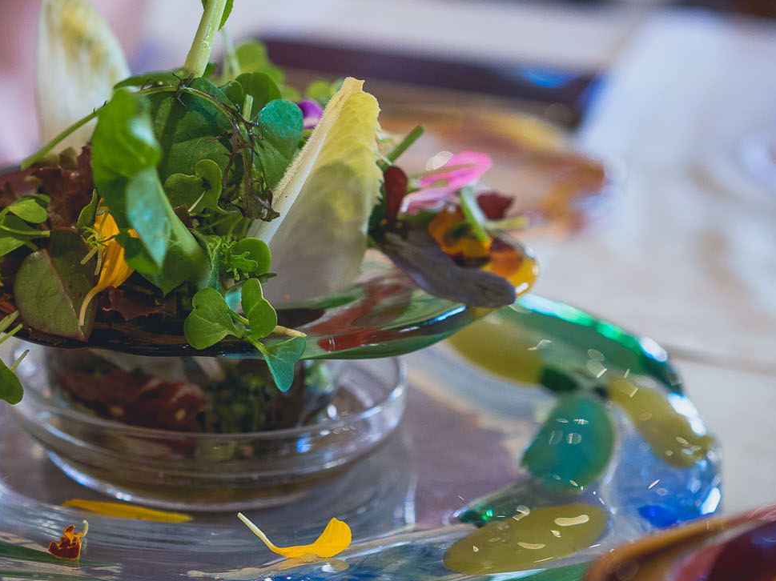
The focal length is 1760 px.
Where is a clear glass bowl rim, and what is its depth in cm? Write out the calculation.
Location: (224, 361)
Opposite edges: (13, 409), (404, 396)
Size in pixels = sqrt((404 - 13)^2 + (409 - 396)^2) = 391 px
True size ≈ 10.8 cm
Distance = focal length * true size / size in pixels = 1760 * 10.8 / 391 = 48.6 cm
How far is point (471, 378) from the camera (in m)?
0.544
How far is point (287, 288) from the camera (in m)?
0.471
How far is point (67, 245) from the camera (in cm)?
44.0
